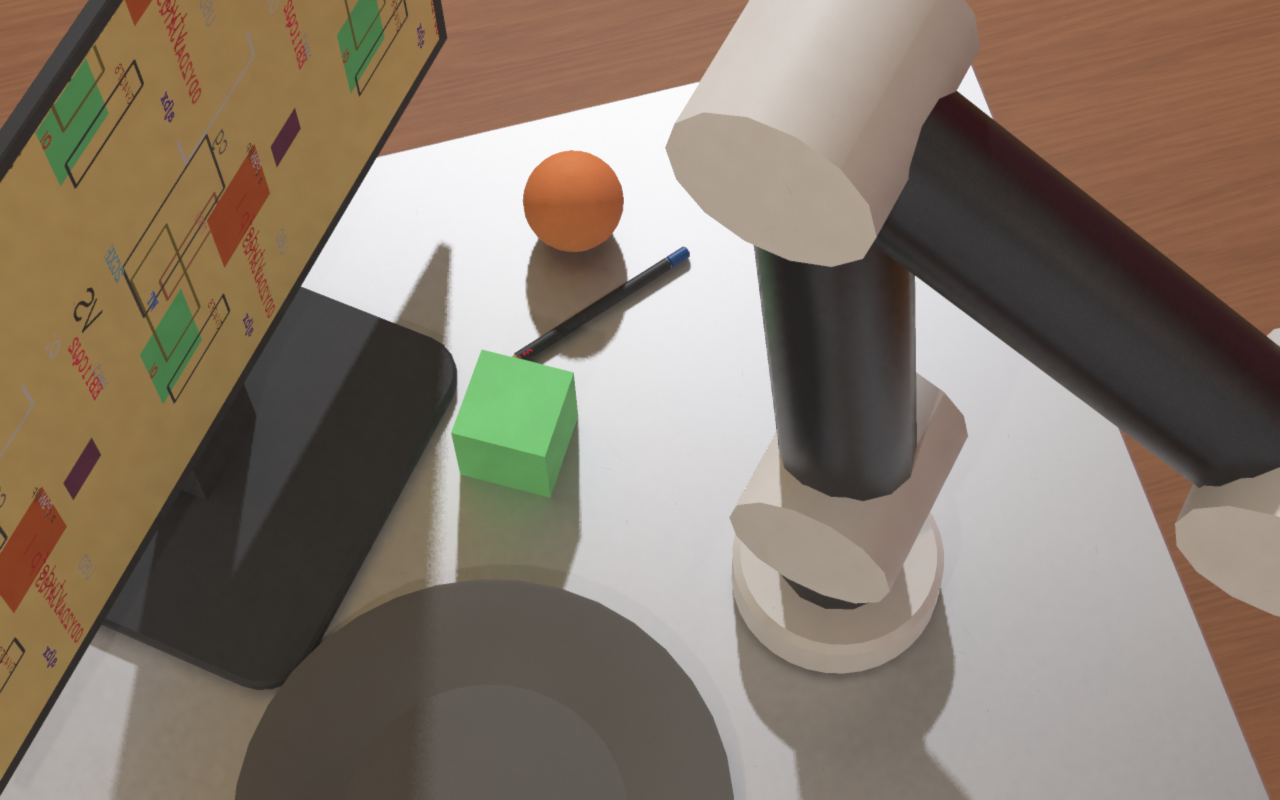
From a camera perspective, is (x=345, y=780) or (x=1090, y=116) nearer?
(x=345, y=780)

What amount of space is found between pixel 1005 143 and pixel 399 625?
18.90 inches

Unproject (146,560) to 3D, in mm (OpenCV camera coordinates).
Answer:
(-261, 85, 1187)

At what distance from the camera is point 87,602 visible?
107.8 cm

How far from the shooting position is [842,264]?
852mm

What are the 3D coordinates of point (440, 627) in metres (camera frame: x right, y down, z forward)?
(-0.103, 0.118, 1.163)

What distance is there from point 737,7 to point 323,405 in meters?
1.157

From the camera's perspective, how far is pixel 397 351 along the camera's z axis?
4.070ft

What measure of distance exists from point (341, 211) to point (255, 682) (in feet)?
0.832

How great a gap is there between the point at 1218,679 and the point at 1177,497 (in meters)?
0.889

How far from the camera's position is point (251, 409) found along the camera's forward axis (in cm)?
121.4

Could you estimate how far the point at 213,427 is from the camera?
1.147 meters

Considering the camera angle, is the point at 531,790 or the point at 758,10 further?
the point at 531,790

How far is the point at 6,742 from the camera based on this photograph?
3.444 ft

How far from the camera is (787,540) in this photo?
41.44 inches

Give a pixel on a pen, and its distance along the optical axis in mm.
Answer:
(602, 304), 1255 mm

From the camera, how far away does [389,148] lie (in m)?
2.210

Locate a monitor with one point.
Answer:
(163, 326)

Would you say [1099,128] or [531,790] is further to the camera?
[1099,128]
